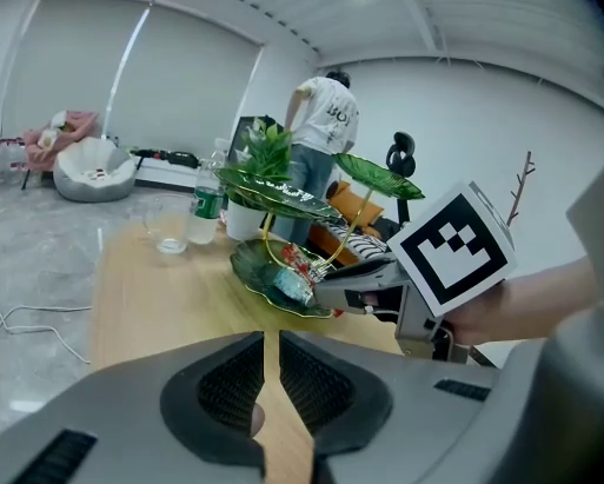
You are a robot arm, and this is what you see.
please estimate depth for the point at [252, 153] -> That's 16.4 inches.
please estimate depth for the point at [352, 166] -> That's 10.4 inches.
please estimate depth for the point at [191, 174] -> That's 84.0 inches.
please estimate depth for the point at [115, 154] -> That's 47.9 inches.
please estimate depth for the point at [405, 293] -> That's 4.9 inches.
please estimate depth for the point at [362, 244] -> That's 58.3 inches.
